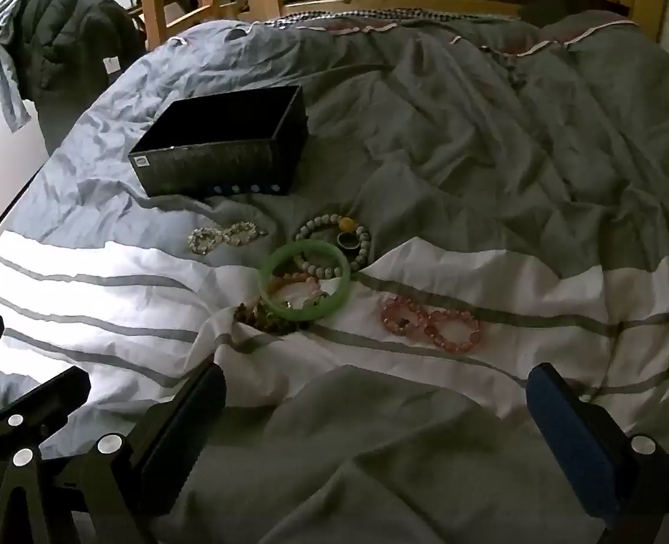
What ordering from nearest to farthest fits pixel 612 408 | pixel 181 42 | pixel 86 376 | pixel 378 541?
pixel 378 541 < pixel 86 376 < pixel 612 408 < pixel 181 42

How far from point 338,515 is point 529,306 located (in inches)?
7.55

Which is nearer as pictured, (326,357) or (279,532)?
(279,532)

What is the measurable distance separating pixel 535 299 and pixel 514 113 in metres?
0.255

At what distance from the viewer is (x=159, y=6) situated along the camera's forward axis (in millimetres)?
630

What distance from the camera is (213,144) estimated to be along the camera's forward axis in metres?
0.319

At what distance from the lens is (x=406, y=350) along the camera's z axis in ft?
0.797

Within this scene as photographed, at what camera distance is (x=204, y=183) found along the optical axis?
1.178 feet

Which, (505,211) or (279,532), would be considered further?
(505,211)

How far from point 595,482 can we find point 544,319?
19.8 centimetres

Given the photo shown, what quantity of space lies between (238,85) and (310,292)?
0.370 m

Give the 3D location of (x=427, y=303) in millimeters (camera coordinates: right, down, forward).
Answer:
(69, 24, 265)

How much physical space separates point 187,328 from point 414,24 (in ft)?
2.264

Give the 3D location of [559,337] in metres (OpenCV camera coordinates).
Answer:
(0.157, 0.047, 0.220)

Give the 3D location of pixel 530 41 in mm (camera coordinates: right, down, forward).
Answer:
(354, -436, 513)

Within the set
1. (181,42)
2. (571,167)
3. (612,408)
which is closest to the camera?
(612,408)

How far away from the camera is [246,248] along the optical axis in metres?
0.332

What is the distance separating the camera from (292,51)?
49.1 centimetres

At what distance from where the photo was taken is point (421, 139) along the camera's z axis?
0.364 m

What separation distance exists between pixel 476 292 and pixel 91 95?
5.342 ft

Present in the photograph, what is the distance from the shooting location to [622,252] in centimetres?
22.9

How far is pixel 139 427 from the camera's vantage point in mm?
76

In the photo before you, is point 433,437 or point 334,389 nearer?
point 433,437
